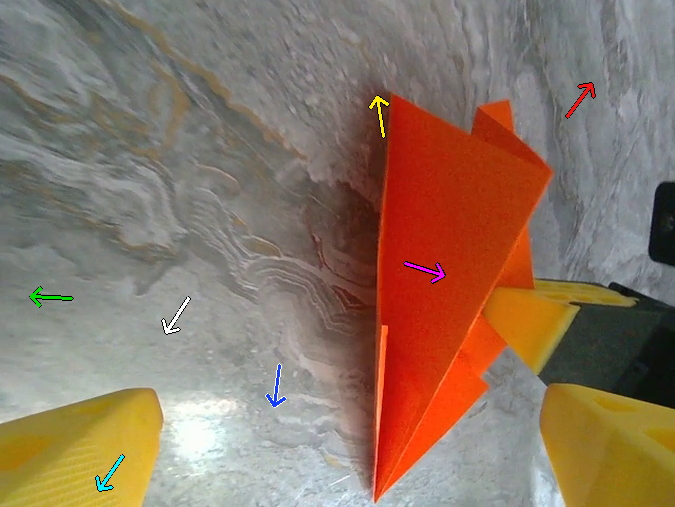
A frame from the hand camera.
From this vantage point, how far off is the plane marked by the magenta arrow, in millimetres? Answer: Maybe 145 millimetres.
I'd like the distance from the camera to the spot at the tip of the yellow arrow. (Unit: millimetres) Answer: The camera is 169 millimetres from the spot at the tip of the yellow arrow.
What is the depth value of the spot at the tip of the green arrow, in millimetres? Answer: Looks like 106 millimetres.
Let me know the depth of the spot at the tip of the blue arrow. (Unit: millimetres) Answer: Its depth is about 167 millimetres.
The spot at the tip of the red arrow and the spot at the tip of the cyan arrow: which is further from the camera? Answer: The spot at the tip of the red arrow is further away.
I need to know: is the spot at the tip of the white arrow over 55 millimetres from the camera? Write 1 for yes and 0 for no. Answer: 1
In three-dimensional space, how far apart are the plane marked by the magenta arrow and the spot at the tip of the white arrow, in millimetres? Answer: Approximately 94 millimetres.
